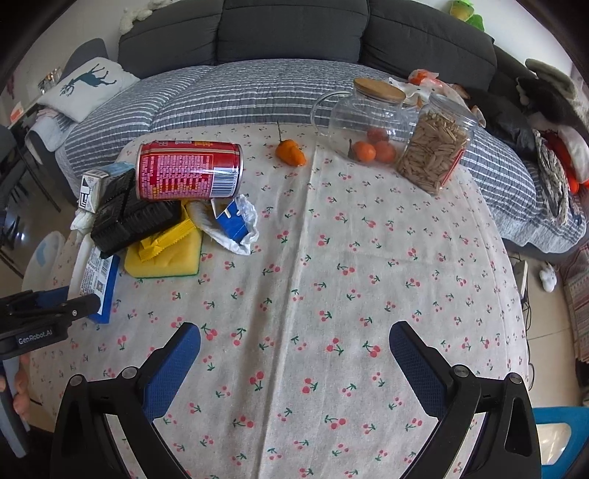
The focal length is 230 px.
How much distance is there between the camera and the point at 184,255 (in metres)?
0.206

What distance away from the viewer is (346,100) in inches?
10.84

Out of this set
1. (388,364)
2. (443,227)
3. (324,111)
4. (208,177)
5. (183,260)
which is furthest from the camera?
(324,111)

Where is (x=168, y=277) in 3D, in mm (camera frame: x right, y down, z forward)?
(-141, 20, 222)

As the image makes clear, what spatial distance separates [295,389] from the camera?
170 millimetres

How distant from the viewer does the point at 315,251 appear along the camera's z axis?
0.240 m

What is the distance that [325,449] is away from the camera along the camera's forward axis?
14.0 centimetres

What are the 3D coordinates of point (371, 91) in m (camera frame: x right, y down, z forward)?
(0.104, -0.232, 0.238)

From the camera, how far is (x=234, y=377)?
175mm

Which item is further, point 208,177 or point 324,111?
point 324,111

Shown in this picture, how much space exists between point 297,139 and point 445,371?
38.3 centimetres

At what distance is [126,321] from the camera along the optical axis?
192 mm

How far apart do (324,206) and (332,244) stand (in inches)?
2.24

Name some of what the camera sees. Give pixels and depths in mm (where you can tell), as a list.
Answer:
- orange pepper (290, 153): 302 mm
- red can (189, 170): 146 mm
- grey sofa (294, 29)
- striped quilt (239, 96): 381 mm
- blue-and-white packet (233, 223): 215 mm
- yellow sponge (165, 254): 203 mm

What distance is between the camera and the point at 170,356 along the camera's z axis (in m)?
0.077

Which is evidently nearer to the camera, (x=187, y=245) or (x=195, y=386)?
(x=195, y=386)

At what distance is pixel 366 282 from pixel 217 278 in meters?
0.154

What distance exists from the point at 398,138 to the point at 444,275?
21.4 cm
